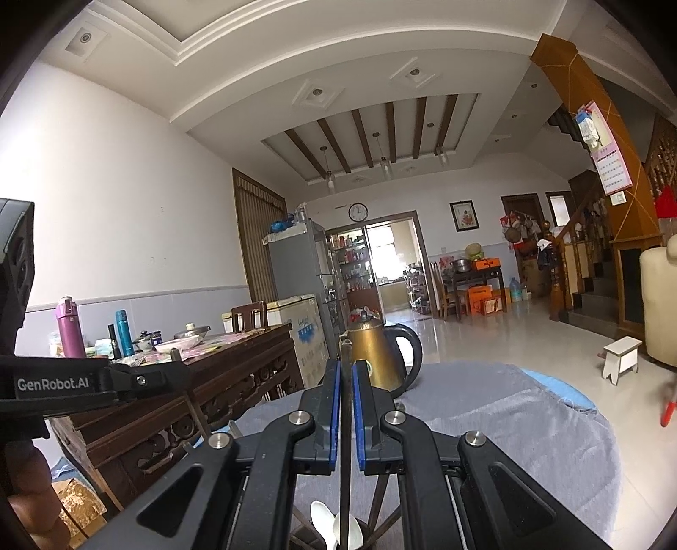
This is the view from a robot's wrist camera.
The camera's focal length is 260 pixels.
Is it the grey-clothed bench @ column 529, row 423 or the brass kettle @ column 377, row 356 that's closer to the camera?

Between the grey-clothed bench @ column 529, row 423 and the brass kettle @ column 377, row 356, the one more in the foreground is the grey-clothed bench.

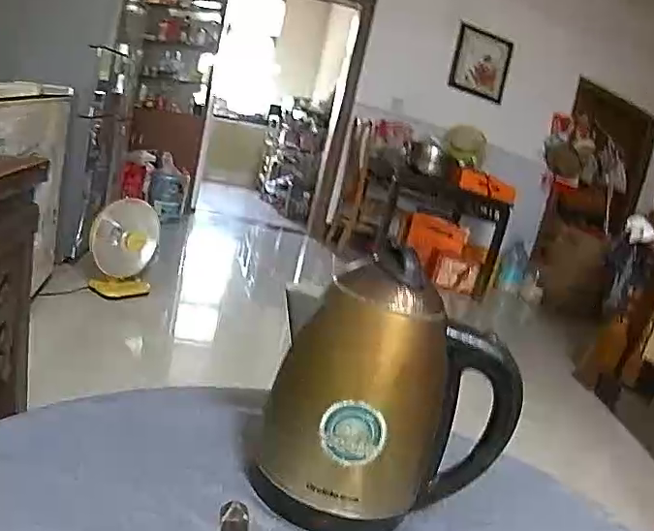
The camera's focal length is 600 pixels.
Is it the point at column 491, row 272 or the gold kettle @ column 358, row 418 that's closer to the camera?

Between the point at column 491, row 272 and the gold kettle @ column 358, row 418, the one more in the foreground is the gold kettle @ column 358, row 418.

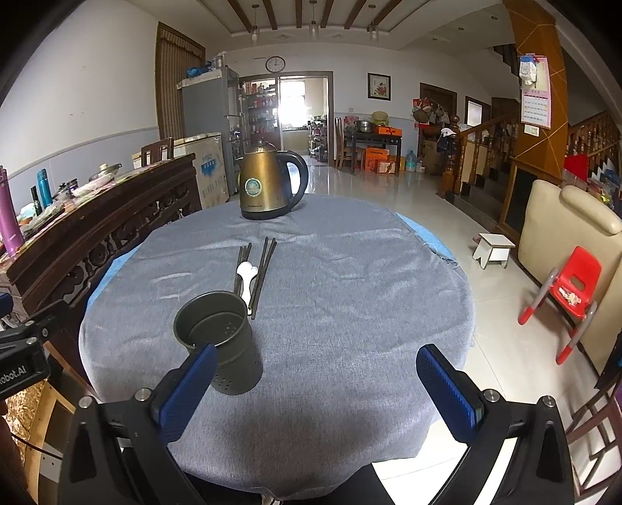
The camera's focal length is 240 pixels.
Is it the dark holder @ column 218, row 334 or the point at column 225, row 194 that's closer to the camera?

Between the dark holder @ column 218, row 334 and the point at column 225, row 194, the one more in the foreground is the dark holder @ column 218, row 334.

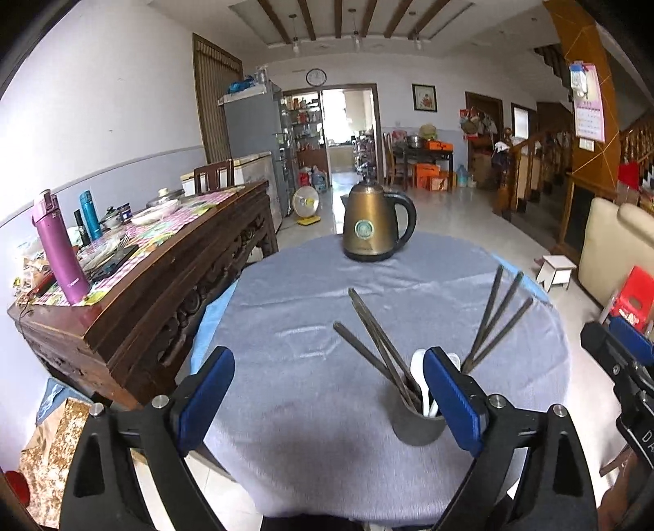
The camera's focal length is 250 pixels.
Is it the round table @ column 311, row 368 or the bronze electric kettle @ column 374, row 222 that's closer to the camera?

Between the round table @ column 311, row 368 and the bronze electric kettle @ column 374, row 222, the one more in the foreground is the round table.

